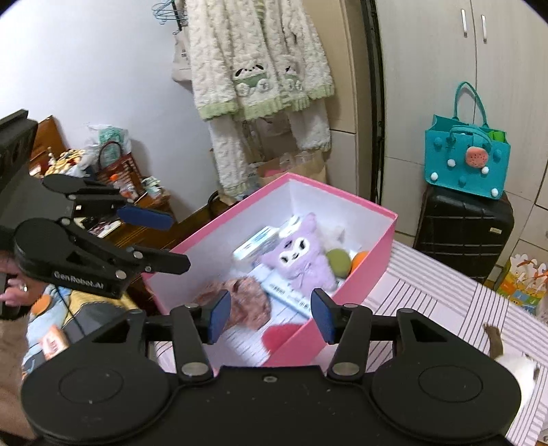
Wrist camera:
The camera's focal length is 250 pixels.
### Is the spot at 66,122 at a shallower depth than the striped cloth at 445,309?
no

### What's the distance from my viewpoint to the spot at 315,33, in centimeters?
Depth: 74.5 centimeters.

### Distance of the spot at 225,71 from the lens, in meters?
0.676 meters or so.

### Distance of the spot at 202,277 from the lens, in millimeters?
Roughly 379 millimeters.

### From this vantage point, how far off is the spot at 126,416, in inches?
Roughly 1.4 inches.

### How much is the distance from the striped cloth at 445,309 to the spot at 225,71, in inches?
32.9 inches or so.

